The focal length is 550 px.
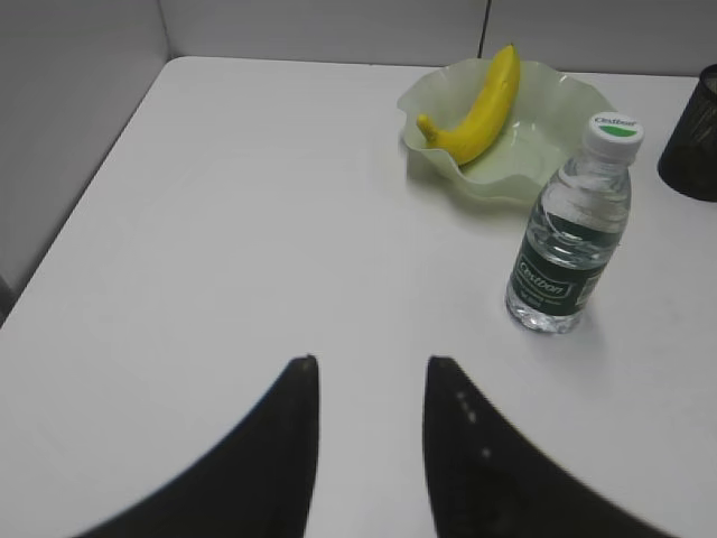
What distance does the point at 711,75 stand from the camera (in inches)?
19.94

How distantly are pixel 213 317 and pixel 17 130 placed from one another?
0.714ft

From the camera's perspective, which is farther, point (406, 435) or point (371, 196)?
point (371, 196)

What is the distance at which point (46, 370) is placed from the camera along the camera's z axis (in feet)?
1.306

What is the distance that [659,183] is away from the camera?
54.6cm

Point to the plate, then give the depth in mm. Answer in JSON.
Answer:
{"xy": [538, 156], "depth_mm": 572}

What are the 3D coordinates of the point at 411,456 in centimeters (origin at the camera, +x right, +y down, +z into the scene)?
(3.4, 13.5, 35.8)

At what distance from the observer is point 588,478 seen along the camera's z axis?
35.1 cm

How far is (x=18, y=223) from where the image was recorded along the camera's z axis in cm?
45.3

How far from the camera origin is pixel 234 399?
38.3 centimetres

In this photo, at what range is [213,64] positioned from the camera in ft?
2.276

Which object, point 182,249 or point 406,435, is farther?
point 182,249

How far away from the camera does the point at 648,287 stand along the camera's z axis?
17.98 inches

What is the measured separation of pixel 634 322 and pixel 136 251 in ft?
1.354

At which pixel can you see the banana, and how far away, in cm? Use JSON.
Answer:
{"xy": [482, 107], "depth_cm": 56.2}

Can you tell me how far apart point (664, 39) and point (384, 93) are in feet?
1.117

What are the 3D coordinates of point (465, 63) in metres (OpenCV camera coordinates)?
(0.113, -0.197, 0.590)

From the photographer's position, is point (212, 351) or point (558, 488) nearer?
point (558, 488)

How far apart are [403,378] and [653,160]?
1.213 ft
